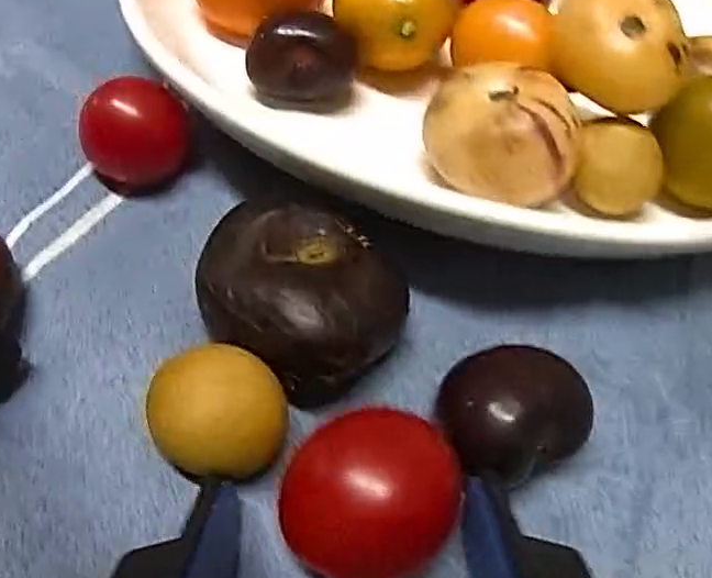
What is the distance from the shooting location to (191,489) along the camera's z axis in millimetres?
125

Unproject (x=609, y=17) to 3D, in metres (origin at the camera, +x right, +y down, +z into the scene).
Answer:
(0.062, -0.068, 0.150)

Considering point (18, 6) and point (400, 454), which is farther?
point (18, 6)

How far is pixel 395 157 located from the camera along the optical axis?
0.595 ft

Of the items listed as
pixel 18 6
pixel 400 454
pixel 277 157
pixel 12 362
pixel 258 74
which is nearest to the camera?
pixel 400 454

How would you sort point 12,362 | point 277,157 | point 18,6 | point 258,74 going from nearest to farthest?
point 12,362
point 277,157
point 258,74
point 18,6

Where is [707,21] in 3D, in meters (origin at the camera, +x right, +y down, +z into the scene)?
(0.150, -0.116, 0.246)

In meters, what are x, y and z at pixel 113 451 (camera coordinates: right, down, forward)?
(-0.049, 0.032, 0.128)

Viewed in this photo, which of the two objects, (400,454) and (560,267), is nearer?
(400,454)

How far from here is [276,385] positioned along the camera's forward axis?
124 mm

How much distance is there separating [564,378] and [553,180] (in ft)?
0.171

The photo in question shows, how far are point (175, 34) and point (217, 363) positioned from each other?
0.123 m

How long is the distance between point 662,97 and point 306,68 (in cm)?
9.4

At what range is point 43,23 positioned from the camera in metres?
0.218

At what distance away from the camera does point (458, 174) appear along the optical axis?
0.160 m

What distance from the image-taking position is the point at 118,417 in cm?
13.3

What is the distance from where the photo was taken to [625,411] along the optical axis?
0.141 m

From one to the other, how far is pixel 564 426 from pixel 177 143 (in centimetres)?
11.5

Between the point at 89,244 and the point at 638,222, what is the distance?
145 millimetres

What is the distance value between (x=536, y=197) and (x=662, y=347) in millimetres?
48

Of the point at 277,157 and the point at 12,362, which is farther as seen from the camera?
the point at 277,157

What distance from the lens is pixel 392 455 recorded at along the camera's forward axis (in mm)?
107

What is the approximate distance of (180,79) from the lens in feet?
0.496
